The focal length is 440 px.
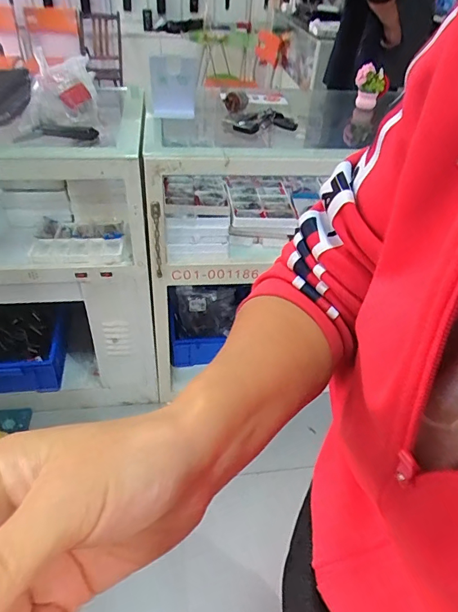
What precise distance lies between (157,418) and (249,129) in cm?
98.9

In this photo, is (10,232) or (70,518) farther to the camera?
(10,232)

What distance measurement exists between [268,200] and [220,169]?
10.44 inches

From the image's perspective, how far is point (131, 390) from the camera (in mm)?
1419

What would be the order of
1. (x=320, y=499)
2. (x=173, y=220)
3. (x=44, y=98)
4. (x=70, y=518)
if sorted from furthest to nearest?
(x=173, y=220)
(x=44, y=98)
(x=320, y=499)
(x=70, y=518)

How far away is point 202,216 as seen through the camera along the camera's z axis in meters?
1.078

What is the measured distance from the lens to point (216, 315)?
1562 mm

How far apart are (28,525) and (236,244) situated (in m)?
1.055

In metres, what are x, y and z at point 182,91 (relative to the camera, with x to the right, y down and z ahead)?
(-0.117, -0.542, 1.101)

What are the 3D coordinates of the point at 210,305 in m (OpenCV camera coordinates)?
(-0.063, -0.001, 1.512)

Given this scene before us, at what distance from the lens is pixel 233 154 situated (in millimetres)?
952

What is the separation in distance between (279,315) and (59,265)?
2.978ft

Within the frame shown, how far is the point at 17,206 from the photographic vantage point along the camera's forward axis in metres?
1.098

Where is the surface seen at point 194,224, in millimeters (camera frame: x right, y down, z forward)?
(-84, -202, 1082)

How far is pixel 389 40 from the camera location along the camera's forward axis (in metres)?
1.604

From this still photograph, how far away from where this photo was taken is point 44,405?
4.437 feet

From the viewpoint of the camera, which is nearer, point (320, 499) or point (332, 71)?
point (320, 499)

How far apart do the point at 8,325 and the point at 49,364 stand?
0.597 ft

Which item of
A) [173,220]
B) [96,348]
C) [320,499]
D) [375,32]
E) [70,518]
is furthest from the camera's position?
[375,32]

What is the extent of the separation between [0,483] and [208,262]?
100.5 cm

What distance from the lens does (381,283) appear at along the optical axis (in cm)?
25.6

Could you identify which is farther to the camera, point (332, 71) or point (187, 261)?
point (332, 71)

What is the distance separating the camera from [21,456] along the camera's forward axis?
0.154 m
